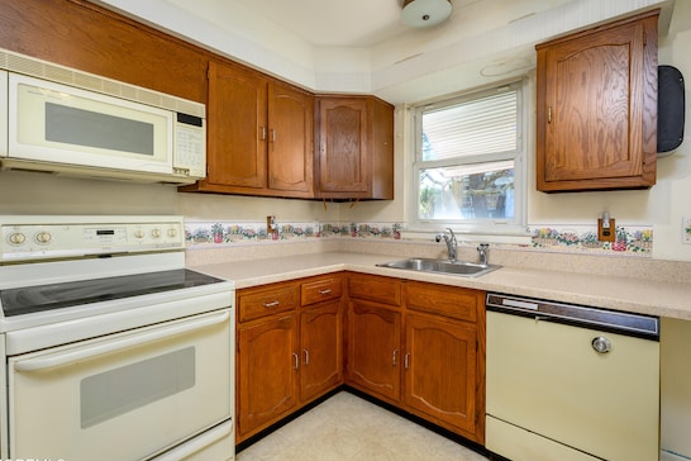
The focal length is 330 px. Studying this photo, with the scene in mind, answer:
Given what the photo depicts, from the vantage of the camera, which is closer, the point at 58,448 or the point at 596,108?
the point at 58,448

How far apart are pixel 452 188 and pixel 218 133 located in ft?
5.48

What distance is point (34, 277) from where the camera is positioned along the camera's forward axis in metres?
1.44

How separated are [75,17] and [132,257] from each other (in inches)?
43.9

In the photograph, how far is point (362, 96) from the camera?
242 cm

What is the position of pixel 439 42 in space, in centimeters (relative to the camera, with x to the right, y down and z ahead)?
(59, -117, 200)

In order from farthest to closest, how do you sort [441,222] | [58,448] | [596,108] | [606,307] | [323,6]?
[441,222] → [323,6] → [596,108] → [606,307] → [58,448]

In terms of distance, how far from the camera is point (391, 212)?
270cm

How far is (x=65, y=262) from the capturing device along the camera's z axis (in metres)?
1.52

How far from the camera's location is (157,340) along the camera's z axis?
130 cm

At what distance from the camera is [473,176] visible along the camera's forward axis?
93.0 inches

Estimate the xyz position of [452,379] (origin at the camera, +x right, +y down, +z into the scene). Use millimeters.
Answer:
(555, 769, 1733)

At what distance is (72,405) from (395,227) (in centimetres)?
212

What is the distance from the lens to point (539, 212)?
1.99 meters

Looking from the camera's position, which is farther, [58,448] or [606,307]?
[606,307]

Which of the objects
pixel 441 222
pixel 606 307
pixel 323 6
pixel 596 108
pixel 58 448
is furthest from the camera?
pixel 441 222

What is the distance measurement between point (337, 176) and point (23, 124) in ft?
5.50

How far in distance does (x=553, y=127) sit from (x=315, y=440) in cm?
207

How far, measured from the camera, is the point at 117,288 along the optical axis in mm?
1416

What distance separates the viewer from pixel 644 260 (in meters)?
1.67

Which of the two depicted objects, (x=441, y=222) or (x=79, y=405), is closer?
(x=79, y=405)

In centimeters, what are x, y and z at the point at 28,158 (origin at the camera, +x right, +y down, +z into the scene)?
(-120, -27, 123)

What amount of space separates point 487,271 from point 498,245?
34 centimetres
